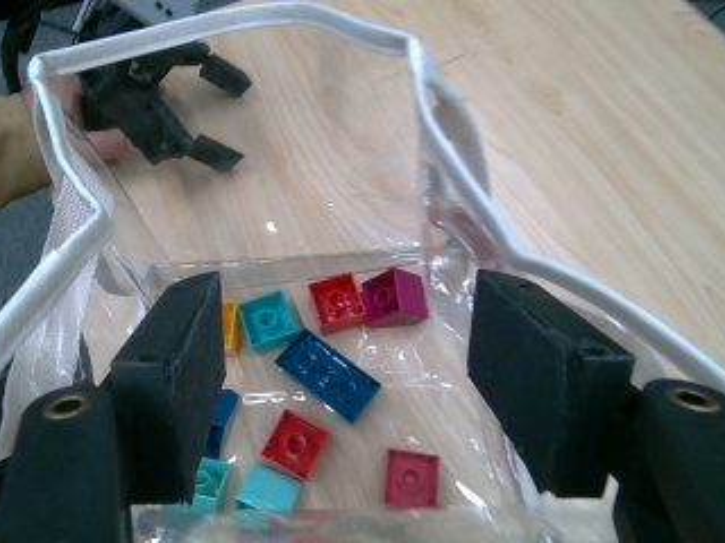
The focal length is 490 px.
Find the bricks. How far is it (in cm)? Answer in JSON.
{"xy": [327, 374], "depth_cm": 32.1}
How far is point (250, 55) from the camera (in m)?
0.460
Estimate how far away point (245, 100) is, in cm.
43.7
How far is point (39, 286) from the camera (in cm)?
14.7
